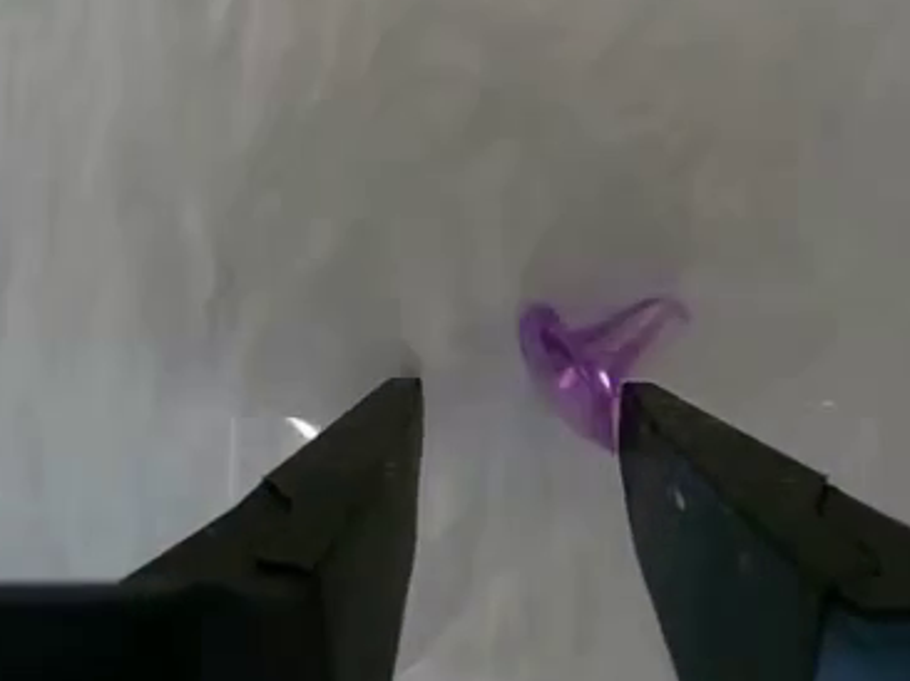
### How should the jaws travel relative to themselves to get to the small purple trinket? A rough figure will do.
1 cm to the right, 1 cm up and 1 cm forward to get there.

